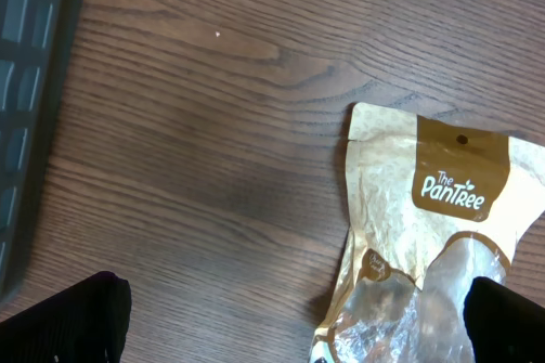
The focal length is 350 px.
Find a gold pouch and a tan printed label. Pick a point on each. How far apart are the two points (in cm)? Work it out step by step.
Gold pouch: pixel (449, 183), depth ~ 22.7 cm
Tan printed label: pixel (463, 161), depth ~ 22.9 cm
Gap across the image ~ 1.7 cm
Depth gap = 22.9 - 22.7 = 0.2 cm
Distance = sqrt(gap across the image**2 + depth gap**2) = sqrt(1.7**2 + 0.2**2) = 1.7 cm
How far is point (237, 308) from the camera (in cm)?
27.3
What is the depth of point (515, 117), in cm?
25.0
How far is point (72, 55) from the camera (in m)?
0.244
